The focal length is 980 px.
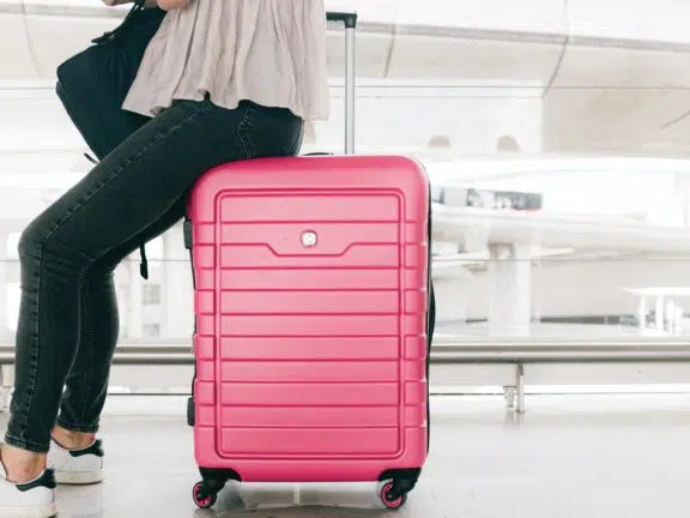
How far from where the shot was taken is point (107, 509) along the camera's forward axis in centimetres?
156

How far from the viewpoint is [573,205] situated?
9.72ft

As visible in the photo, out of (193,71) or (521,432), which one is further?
(521,432)

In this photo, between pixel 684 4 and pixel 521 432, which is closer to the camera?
pixel 521 432

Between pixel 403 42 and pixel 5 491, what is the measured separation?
1.91 metres

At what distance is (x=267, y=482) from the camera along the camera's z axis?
5.57 ft

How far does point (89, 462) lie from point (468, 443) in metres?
0.86

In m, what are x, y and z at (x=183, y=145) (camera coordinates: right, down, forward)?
(-0.24, -0.17, 1.46)

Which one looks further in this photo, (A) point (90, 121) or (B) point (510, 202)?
(B) point (510, 202)

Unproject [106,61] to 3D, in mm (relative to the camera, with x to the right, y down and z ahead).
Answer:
(-389, -321, 1602)

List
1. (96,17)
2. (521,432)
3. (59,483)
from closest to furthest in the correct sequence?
(59,483) < (521,432) < (96,17)

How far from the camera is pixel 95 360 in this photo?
1.72 meters

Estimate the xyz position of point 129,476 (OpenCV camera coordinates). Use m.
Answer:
(-0.40, 0.40, 1.81)

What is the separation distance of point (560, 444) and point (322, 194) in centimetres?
99

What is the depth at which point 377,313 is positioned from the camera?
1.53 meters

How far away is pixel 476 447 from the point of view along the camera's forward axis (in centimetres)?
213

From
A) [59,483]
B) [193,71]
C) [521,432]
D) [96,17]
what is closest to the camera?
[193,71]

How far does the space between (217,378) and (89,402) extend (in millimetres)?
332

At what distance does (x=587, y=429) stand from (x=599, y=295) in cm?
70

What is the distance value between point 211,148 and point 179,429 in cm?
107

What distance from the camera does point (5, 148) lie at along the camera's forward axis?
299cm

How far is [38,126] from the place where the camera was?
2.99 meters

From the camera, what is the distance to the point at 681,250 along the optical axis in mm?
3002
